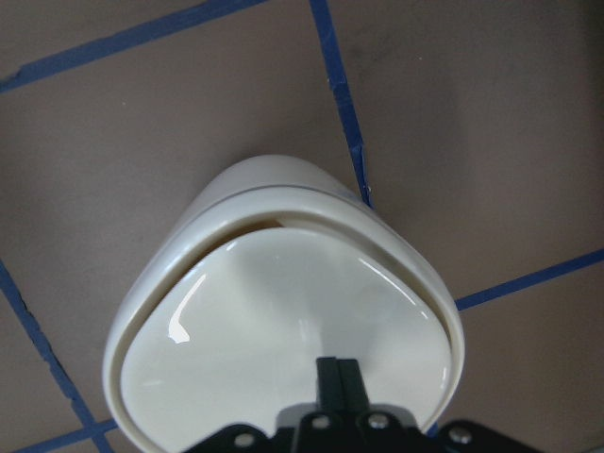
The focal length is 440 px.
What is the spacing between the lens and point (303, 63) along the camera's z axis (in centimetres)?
26.3

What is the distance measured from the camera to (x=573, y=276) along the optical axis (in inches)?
12.93

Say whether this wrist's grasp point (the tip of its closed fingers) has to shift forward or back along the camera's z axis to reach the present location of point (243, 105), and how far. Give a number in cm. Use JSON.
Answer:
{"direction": "forward", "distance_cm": 10.6}

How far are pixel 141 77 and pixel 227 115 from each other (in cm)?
5.4

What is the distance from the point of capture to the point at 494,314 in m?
0.331

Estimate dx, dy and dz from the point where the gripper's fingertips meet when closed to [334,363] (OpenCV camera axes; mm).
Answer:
(-1, -11, -9)

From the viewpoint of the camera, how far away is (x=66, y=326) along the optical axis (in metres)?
0.297

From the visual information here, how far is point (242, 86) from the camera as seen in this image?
0.263m

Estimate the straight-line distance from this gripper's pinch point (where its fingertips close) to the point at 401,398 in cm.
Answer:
3.0

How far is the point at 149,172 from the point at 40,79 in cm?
7.8

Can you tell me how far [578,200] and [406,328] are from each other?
0.741 feet

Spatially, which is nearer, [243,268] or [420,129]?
[243,268]

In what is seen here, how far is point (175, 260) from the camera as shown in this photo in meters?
0.147

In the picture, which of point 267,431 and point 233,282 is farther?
point 267,431

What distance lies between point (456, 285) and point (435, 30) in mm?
173

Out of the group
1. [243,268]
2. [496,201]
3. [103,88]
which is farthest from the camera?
[496,201]

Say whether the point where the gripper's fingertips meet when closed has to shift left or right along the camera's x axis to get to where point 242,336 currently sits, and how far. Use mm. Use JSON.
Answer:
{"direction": "left", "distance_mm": 34}

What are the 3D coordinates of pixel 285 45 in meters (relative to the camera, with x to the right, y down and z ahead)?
(-0.010, -0.108, 0.258)

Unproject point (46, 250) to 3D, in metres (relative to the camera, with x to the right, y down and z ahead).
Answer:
(-0.164, 0.014, 0.280)

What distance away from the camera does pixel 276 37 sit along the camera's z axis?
0.257 meters

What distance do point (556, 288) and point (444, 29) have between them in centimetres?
20.7

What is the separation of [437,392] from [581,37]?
246mm

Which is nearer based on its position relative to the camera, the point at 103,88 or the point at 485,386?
the point at 103,88

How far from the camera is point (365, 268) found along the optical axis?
0.149m

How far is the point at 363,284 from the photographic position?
0.496 ft

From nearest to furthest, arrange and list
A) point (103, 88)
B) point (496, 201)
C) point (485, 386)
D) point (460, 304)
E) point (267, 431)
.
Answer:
point (267, 431) < point (103, 88) < point (496, 201) < point (460, 304) < point (485, 386)

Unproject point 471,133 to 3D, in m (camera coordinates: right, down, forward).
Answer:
(0.110, -0.062, 0.287)
